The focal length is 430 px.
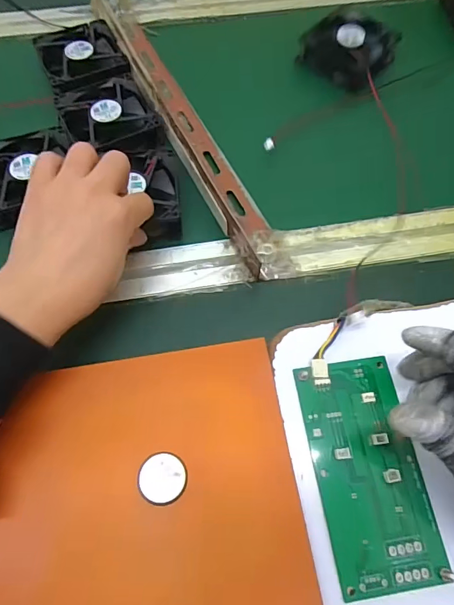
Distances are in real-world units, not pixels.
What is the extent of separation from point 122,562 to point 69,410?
9.8 cm

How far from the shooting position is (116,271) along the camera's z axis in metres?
0.29

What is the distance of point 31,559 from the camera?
249mm

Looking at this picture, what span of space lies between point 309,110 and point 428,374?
407 millimetres

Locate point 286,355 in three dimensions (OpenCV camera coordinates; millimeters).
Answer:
(41, 37, 298)

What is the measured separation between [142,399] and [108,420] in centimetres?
2.6

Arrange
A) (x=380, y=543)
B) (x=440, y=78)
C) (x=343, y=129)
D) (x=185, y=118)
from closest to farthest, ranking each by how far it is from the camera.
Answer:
(x=380, y=543) → (x=185, y=118) → (x=440, y=78) → (x=343, y=129)

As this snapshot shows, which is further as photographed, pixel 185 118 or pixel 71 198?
pixel 185 118

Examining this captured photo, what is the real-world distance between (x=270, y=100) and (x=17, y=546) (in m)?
0.52

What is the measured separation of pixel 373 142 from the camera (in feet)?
1.76

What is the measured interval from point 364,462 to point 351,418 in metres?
0.03

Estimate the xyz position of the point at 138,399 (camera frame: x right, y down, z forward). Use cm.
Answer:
(-6.1, 6.7, 29.2)

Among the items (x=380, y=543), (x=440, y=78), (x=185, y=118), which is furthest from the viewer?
(x=440, y=78)

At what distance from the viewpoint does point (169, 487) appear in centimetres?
25.8

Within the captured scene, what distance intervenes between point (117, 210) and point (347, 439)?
21.1cm

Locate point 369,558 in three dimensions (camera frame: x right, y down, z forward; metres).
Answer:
(0.083, 0.148, 0.247)

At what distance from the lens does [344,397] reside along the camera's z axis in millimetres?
284

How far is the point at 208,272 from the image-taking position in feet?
1.14

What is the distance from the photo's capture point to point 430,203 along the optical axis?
52.5 centimetres

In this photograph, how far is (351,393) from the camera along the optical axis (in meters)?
0.28

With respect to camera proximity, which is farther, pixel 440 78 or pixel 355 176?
pixel 355 176

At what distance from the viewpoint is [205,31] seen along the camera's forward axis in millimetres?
493

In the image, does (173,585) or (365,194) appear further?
(365,194)
